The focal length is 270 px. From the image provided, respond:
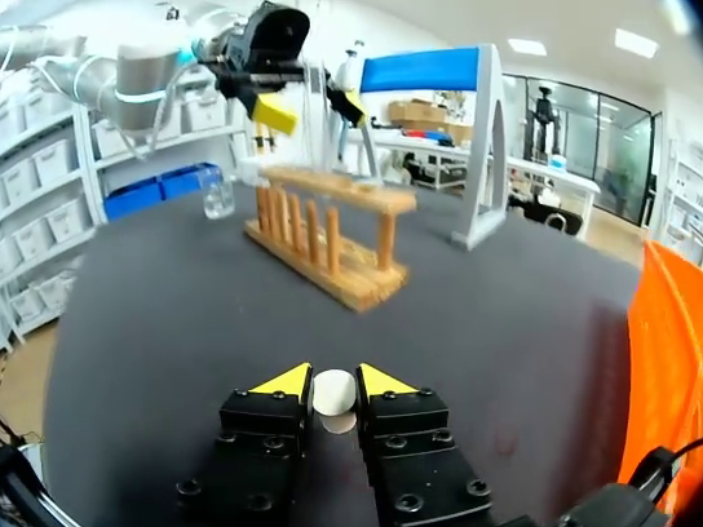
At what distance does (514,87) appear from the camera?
4.096 m

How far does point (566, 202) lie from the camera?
261.4cm

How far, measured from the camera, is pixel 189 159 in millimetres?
1900

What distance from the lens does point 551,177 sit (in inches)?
50.57

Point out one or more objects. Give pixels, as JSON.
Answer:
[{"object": "small round white stopper", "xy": [334, 397]}]

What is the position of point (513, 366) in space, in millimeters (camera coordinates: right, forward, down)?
(118, 162, 73)

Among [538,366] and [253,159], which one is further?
[253,159]

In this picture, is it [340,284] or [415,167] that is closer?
[340,284]

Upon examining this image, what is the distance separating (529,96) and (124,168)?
21.716 feet

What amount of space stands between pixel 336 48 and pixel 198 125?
1.986 meters

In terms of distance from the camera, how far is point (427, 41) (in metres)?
3.189

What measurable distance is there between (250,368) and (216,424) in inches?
1.91

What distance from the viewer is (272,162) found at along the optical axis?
0.601m

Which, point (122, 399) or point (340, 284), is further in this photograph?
point (340, 284)

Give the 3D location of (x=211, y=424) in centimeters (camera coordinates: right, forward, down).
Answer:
(-8.3, 12.7, 9.7)

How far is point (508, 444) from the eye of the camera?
0.111m

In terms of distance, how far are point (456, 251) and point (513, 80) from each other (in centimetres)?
633.0

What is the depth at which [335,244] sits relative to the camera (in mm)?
234
